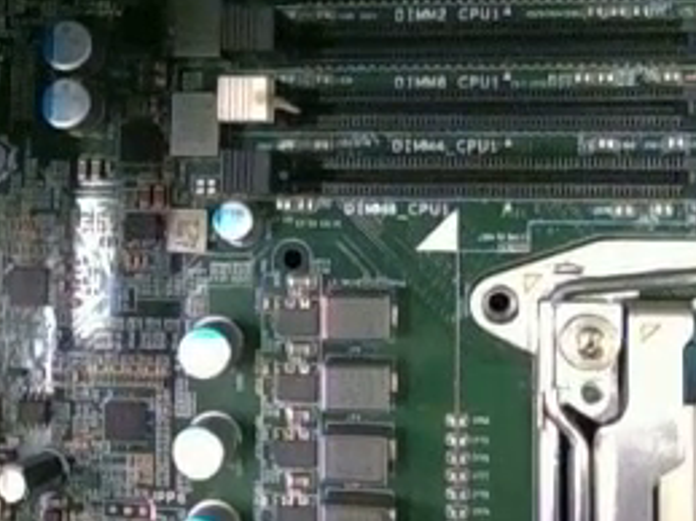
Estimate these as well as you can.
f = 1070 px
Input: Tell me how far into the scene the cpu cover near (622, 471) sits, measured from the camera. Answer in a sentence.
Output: The cpu cover near (622, 471) has a depth from the camera of 0.156 m.
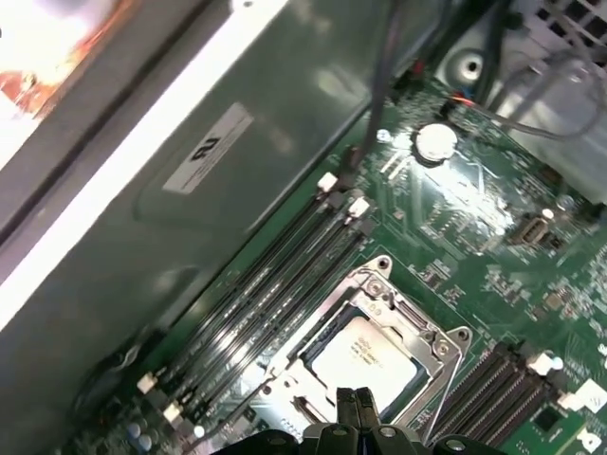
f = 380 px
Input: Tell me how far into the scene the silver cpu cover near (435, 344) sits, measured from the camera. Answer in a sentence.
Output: The silver cpu cover near (435, 344) has a depth from the camera of 0.193 m.
